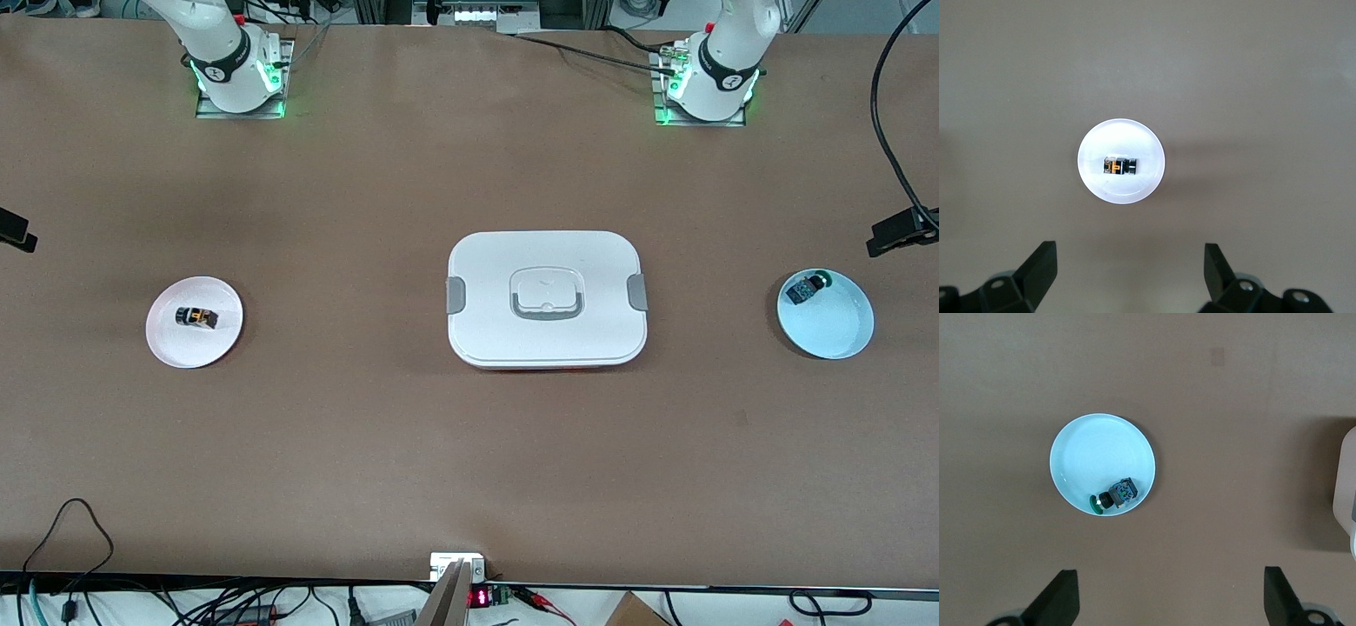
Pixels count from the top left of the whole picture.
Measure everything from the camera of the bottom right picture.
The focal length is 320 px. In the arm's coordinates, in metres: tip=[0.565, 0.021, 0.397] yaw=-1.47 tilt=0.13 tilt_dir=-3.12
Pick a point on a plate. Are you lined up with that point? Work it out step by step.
Plate: pixel (1093, 452)
Where the gripper would land: (1189, 440)
Offset right in the image ≈ -0.173 m
Offset up in the image ≈ -0.017 m
Image right, in the arm's axes = (cos(yaw), sin(yaw)) = (cos(-1.47), sin(-1.47)) = (0.101, -0.995)
Image up, in the arm's axes = (-sin(yaw), cos(yaw)) = (0.995, 0.101)
Move = offset right · image right + offset up · image up = -0.173 · (0.101, -0.995) + (-0.017) · (0.995, 0.101) = (-0.034, 0.170) m
Target = tip + move = (0.565, 0.021) + (-0.034, 0.170) = (0.531, 0.191) m
Length of the move = √((-0.034)² + 0.170²) = 0.173 m
Lined up (within 0.02 m)? 0.173 ≥ 0.02, so no
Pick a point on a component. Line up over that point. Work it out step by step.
Component: pixel (1117, 495)
Where the gripper would land: (1189, 440)
Offset right in the image ≈ -0.126 m
Offset up in the image ≈ -0.088 m
Image right, in the arm's axes = (cos(yaw), sin(yaw)) = (cos(-1.47), sin(-1.47)) = (0.101, -0.995)
Image up, in the arm's axes = (-sin(yaw), cos(yaw)) = (0.995, 0.101)
Move = offset right · image right + offset up · image up = -0.126 · (0.101, -0.995) + (-0.088) · (0.995, 0.101) = (-0.100, 0.116) m
Target = tip + move = (0.565, 0.021) + (-0.100, 0.116) = (0.465, 0.137) m
Length of the move = √((-0.100)² + 0.116²) = 0.153 m
Lined up already (within 0.02 m)? 0.153 ≥ 0.02, so no
